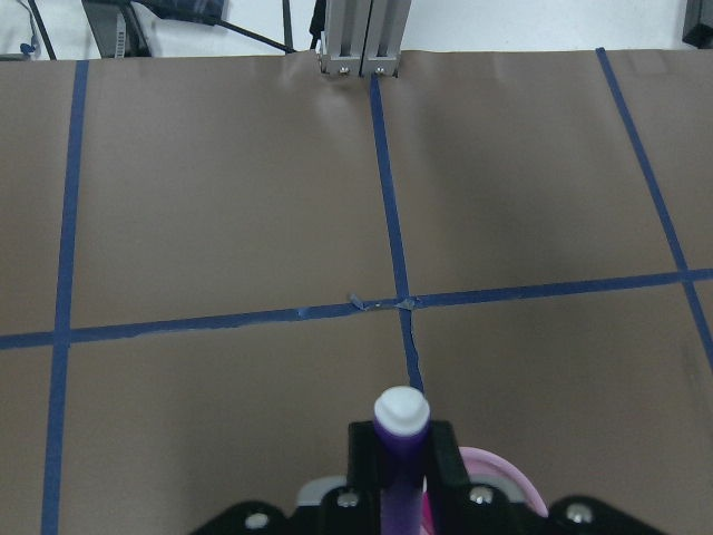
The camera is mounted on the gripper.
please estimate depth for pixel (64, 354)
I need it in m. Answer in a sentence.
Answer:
The estimated depth of pixel (64, 354) from the camera is 0.360 m.
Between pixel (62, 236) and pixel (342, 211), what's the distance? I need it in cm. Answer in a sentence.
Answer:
The estimated distance from pixel (342, 211) to pixel (62, 236) is 21.5 cm.
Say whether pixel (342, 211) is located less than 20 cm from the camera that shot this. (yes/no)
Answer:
no
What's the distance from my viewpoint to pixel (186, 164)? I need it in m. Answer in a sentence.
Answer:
The estimated depth of pixel (186, 164) from the camera is 0.425 m.
